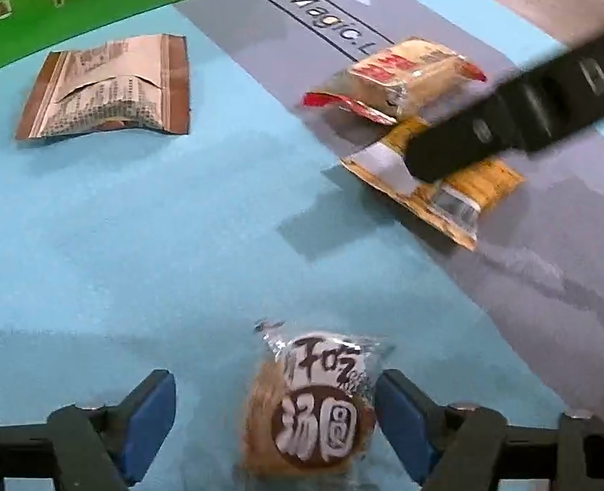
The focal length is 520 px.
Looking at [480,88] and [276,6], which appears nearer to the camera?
[480,88]

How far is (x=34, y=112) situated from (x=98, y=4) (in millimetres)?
114

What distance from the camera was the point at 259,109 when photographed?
0.262 m

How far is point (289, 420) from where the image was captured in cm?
13.1

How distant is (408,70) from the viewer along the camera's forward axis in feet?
0.810

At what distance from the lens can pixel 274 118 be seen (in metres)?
0.258

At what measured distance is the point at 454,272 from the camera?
206mm

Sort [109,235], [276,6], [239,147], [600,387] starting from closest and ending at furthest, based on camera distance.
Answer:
[600,387] < [109,235] < [239,147] < [276,6]

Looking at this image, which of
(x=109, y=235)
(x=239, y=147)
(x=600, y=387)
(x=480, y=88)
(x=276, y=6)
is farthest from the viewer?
(x=276, y=6)

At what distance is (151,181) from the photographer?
0.227 metres

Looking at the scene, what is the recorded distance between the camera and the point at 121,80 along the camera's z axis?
23.8cm

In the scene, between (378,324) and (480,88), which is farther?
(480,88)

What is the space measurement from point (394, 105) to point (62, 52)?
0.187m

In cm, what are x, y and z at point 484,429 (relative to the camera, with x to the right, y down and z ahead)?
(3.5, 3.4, 8.9)

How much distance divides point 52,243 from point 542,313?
20.5 centimetres

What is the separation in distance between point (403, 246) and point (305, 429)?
10.3 cm

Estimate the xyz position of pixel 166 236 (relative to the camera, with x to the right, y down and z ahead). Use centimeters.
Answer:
(-5.5, -0.4, 20.8)

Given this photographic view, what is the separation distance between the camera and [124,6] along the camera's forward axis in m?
0.316

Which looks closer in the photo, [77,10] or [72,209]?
[72,209]

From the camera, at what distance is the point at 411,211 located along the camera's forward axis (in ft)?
0.736

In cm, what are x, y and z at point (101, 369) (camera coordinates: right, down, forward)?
(-7.0, 4.3, 17.0)

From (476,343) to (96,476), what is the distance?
5.93 inches

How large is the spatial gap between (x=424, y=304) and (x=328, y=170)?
7.8 centimetres
